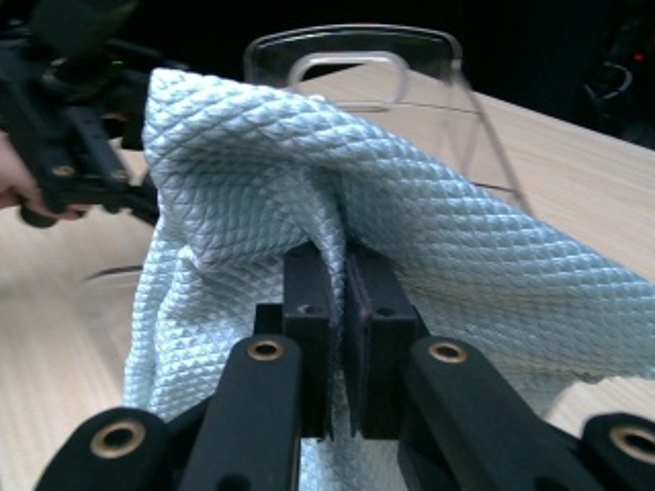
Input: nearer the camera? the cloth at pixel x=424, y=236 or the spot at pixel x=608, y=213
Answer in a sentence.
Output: Looking at the cloth at pixel x=424, y=236 and the spot at pixel x=608, y=213, what sits nearer the lens is the cloth at pixel x=424, y=236.
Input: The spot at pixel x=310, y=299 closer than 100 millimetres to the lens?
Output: Yes.
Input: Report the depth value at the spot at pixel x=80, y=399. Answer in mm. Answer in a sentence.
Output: In this image, the depth of the spot at pixel x=80, y=399 is roughly 246 millimetres.
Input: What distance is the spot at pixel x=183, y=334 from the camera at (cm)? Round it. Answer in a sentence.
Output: The range from the camera to the spot at pixel x=183, y=334 is 10 centimetres.
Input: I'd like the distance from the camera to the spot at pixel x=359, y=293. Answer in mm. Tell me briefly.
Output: The depth of the spot at pixel x=359, y=293 is 81 millimetres.
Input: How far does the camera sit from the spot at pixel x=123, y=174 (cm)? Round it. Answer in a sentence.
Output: From the lens, the spot at pixel x=123, y=174 is about 18 centimetres away.
